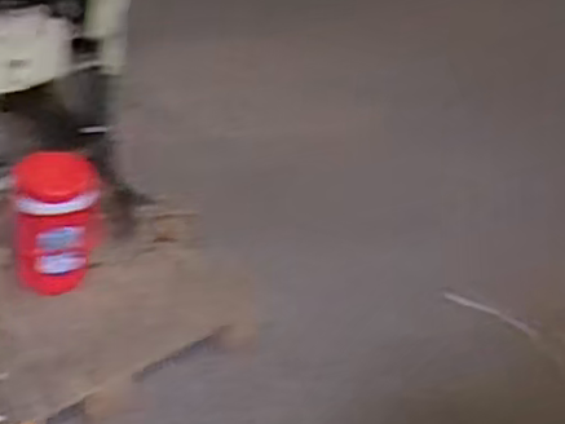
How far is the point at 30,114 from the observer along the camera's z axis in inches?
76.03

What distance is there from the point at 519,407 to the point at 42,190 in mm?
1021

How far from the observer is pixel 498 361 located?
1.830 m

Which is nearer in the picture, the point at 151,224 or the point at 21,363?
the point at 21,363

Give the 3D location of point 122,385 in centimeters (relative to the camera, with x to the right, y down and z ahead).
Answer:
(-31.0, 33.7, 175.9)

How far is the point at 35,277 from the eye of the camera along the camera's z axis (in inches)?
69.38

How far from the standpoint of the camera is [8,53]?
169.1 cm

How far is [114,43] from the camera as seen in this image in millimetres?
1836

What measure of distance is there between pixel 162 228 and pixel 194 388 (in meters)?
0.389

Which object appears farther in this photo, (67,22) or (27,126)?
(27,126)

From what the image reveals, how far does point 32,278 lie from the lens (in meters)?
1.747

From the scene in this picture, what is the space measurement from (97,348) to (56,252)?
223 millimetres

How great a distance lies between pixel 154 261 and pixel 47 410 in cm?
50.7

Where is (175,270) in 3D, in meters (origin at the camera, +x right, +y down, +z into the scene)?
(-0.224, 0.123, 1.900)

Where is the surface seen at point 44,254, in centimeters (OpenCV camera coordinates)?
(-45.0, 8.0, 170.5)

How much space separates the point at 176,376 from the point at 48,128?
633 mm

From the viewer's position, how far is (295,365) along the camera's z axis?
1.870m

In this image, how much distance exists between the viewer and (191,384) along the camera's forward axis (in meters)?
1.758

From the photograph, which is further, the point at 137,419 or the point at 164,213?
the point at 164,213

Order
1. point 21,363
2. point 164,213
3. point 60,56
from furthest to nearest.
1. point 164,213
2. point 60,56
3. point 21,363

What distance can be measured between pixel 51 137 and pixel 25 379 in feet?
2.033

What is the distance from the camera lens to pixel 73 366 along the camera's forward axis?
1.781 m

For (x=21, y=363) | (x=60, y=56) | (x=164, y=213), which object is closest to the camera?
(x=21, y=363)
